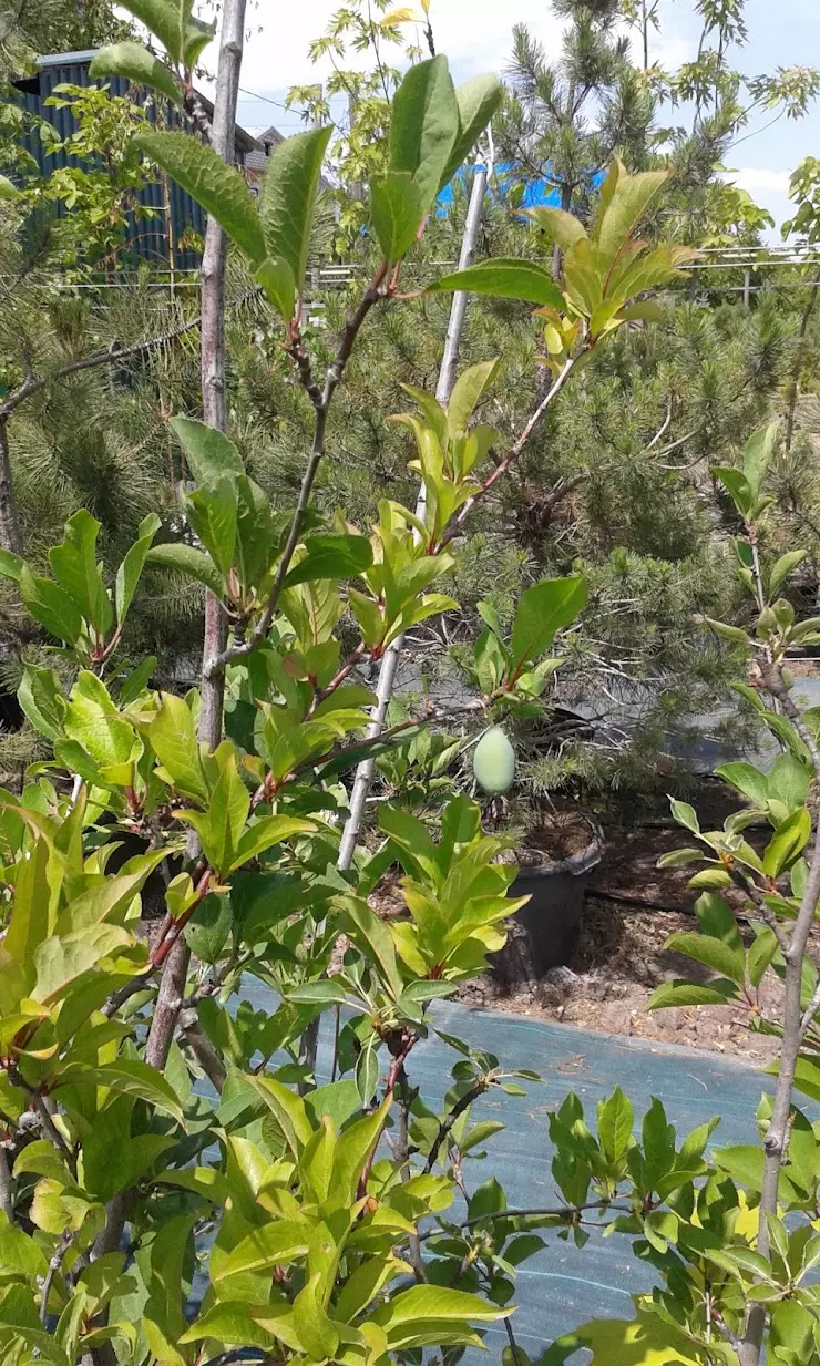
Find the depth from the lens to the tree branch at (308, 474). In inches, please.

Maybe 29.2 in.

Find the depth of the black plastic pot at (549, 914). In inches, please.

Maybe 92.0 in.

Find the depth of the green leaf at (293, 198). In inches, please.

Maybe 28.8 in.

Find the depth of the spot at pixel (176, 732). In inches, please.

Maybe 30.9 in.

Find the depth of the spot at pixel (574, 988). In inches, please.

Maybe 91.0 in.

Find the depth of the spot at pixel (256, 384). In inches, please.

Maybe 91.3 in.

